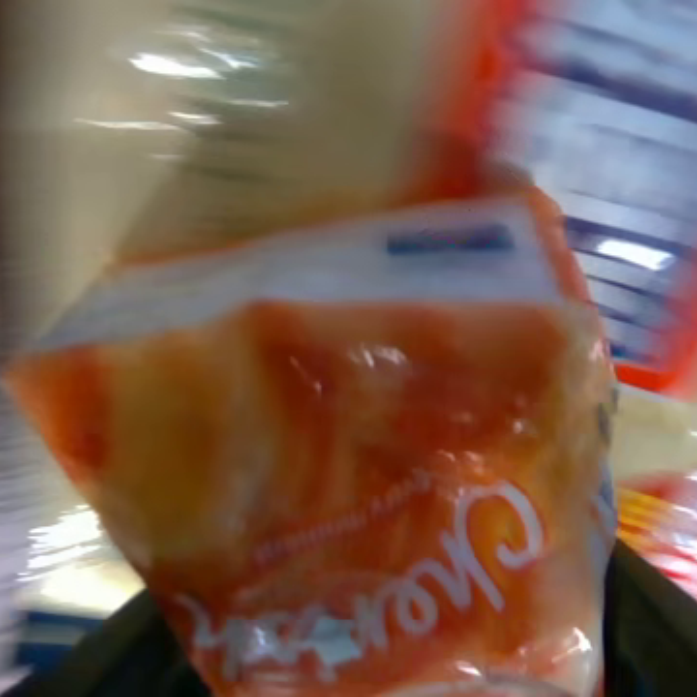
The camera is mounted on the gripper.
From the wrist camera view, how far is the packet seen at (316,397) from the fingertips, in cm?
Around 4.1 centimeters

